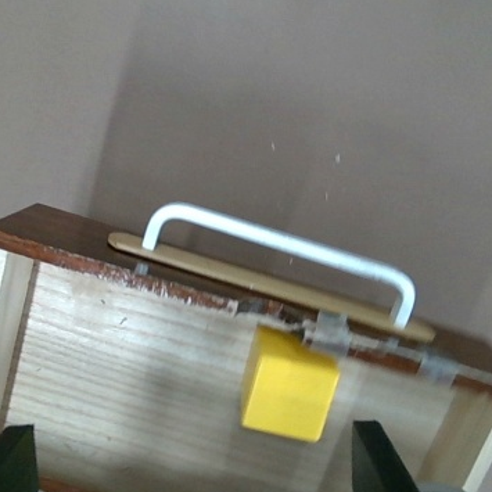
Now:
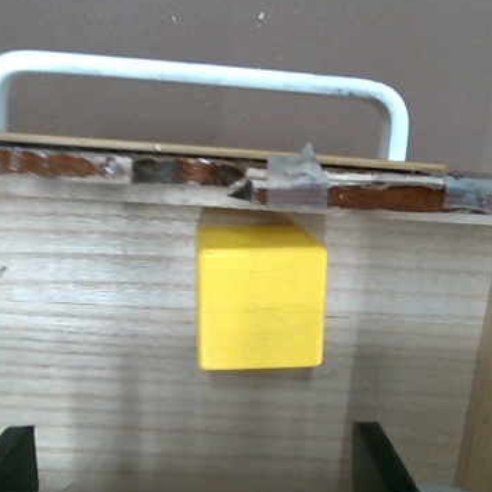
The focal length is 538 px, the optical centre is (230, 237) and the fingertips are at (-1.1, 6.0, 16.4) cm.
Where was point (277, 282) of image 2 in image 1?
[303, 385]
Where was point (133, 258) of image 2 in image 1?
[211, 333]
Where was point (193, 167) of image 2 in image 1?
[271, 307]
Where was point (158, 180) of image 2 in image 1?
[248, 311]
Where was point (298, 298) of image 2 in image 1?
[314, 398]
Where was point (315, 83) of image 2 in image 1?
[359, 268]
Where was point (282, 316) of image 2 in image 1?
[301, 406]
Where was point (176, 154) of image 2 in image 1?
[263, 295]
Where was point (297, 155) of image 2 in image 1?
[336, 319]
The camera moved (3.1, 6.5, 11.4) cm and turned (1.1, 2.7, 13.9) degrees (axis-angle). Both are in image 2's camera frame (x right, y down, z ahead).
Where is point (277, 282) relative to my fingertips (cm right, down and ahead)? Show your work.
Match in image 1: (303, 385)
Lens distortion: small
Corrected for the turn = (303, 385) rotated by (-1.1, -2.7, -13.9) degrees = (312, 376)
Shift in y = 376 − 282 = 94 px
Pixels from centre = 376 − 237 = 139 px
Depth = (focal length × move down − pixels from centre × move ahead) ÷ shift = (538 × 6.5 − 139 × 11.4) ÷ 94 = (3497 − 1584.6) ÷ 94 = 1912.4 ÷ 94 = 20.3 cm
Right of the camera = (x − centre x) × depth ÷ focal length = (277 − 230) × 20.3 ÷ 538 = 1.8 cm
Down from the camera = (y − centre y) × depth ÷ focal length = (282 − 237) × 20.3 ÷ 538 = 1.7 cm
From the fingertips = (right, down, depth) − fingertips = (1.8, 1.7, 20.3) − (-1.1, 6.0, 16.4) = (2.9, -4.3, 3.9) cm
Between the fingers? no
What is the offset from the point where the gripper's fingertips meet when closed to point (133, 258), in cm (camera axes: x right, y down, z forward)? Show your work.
Match in image 1: (211, 333)
Lens distortion: small
Corrected for the turn = (211, 333) rotated by (-1.1, -2.7, -13.9) degrees = (211, 349)
Shift in y = 349 − 258 = 91 px
Pixels from centre = 349 − 237 = 112 px
Depth = (focal length × move down − pixels from centre × move ahead) ÷ shift = (538 × 6.5 − 112 × 11.4) ÷ 91 = (3497 − 1276.8) ÷ 91 = 2220.2 ÷ 91 = 24.4 cm
Right of the camera = (x − centre x) × depth ÷ focal length = (133 − 230) × 24.4 ÷ 538 = -4.4 cm
Down from the camera = (y − centre y) × depth ÷ focal length = (258 − 237) × 24.4 ÷ 538 = 1.0 cm
From the fingertips = (right, down, depth) − fingertips = (-4.4, 1.0, 24.4) − (-1.1, 6.0, 16.4) = (-3.3, -5.0, 8.0) cm
Between the fingers? no
